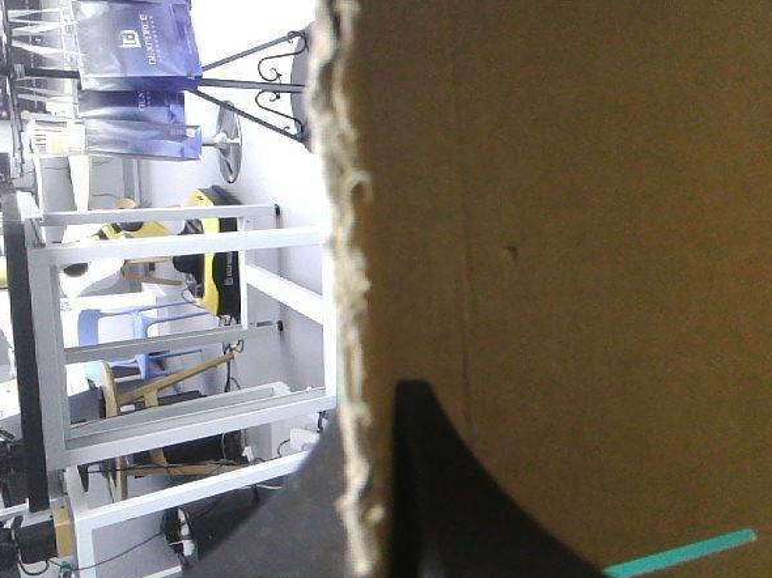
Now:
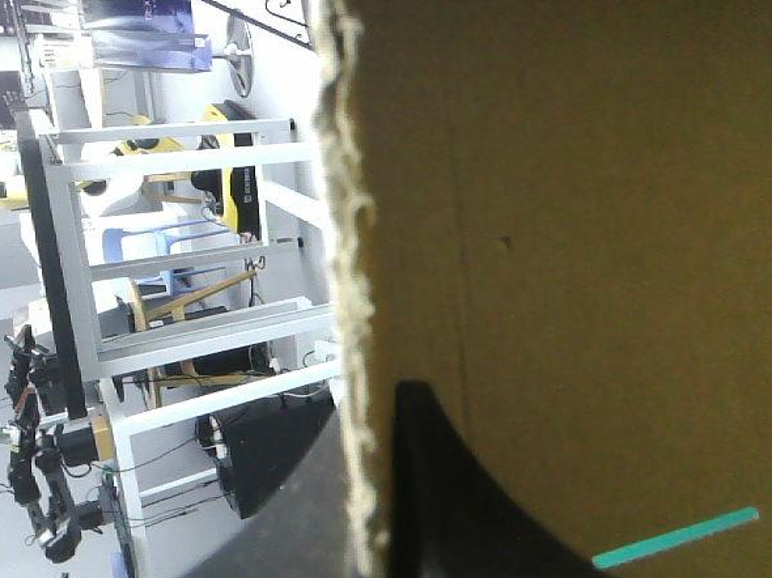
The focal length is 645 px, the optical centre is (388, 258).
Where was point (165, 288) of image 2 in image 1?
[139, 370]
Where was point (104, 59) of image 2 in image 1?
[95, 146]
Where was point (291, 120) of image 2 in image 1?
[275, 206]
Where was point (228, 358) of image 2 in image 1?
[199, 447]
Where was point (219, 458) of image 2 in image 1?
[185, 554]
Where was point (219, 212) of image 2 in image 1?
[199, 294]
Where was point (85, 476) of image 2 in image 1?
[42, 574]
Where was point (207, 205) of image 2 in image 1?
[187, 287]
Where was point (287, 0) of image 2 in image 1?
[277, 95]
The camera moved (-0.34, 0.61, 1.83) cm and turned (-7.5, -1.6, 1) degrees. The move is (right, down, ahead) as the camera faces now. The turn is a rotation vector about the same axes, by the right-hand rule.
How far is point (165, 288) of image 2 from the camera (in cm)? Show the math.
Match in image 1: (139, 370)
Lens distortion: small
Without the rotation = (139, 370) rotated by (7.5, 1.6, -1) degrees = (164, 288)
Shift in x = 164 − 165 = -1 px, too small to triangulate
Depth ≈ 377.7 cm
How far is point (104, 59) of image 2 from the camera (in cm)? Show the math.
Match in image 1: (95, 146)
Lens distortion: small
Without the rotation = (95, 146) rotated by (7.5, 1.6, -1) degrees = (105, 64)
Shift in y = 64 − 59 = 5 px, too small to triangulate
Depth ≈ 220.0 cm
